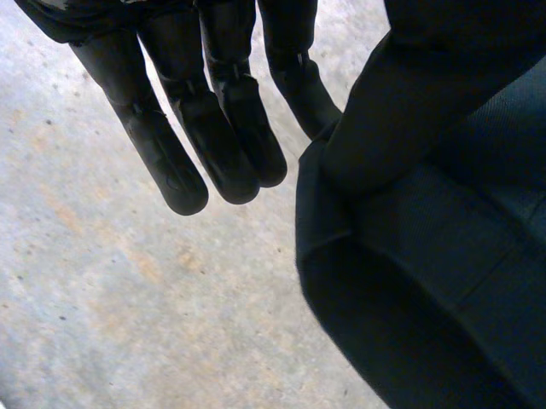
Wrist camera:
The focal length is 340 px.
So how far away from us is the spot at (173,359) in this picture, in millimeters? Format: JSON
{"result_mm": 491}
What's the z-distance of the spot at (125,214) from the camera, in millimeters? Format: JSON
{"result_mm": 532}
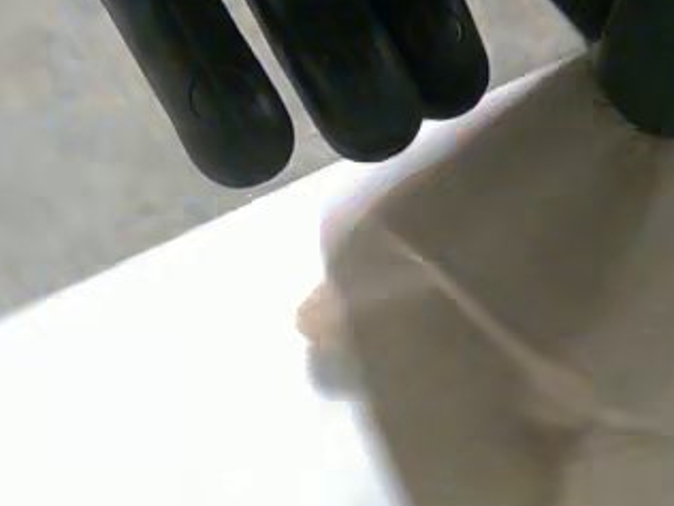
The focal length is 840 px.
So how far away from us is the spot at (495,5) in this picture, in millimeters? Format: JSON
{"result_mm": 650}
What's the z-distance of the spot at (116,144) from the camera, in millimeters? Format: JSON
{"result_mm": 640}
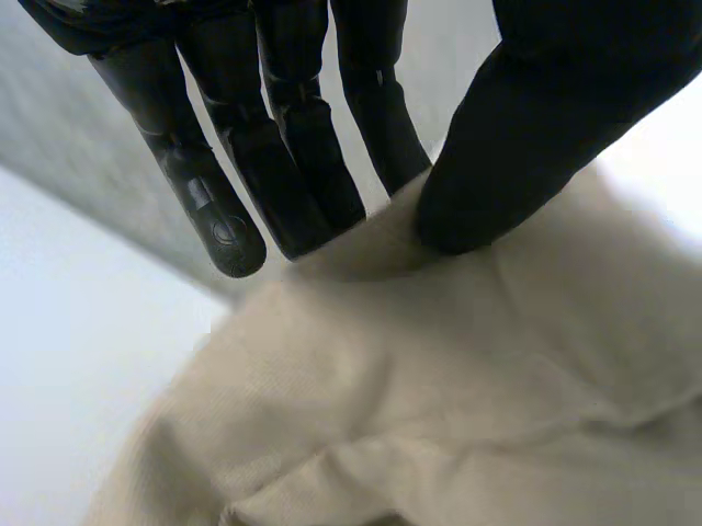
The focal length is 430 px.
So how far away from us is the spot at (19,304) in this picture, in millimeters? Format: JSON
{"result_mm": 438}
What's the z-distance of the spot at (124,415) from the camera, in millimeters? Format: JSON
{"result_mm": 407}
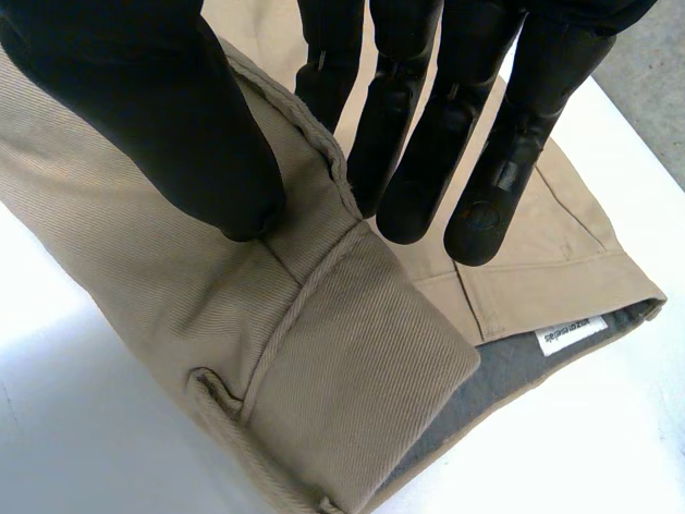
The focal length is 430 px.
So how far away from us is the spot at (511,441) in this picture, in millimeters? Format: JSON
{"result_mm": 215}
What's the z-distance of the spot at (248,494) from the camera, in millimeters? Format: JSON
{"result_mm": 152}
